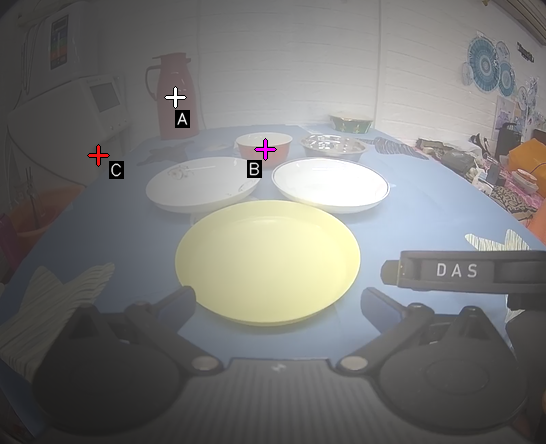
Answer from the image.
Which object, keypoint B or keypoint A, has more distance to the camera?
keypoint A
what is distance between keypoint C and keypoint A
roughly 30.8 cm
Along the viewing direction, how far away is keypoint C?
roughly 62.6 cm
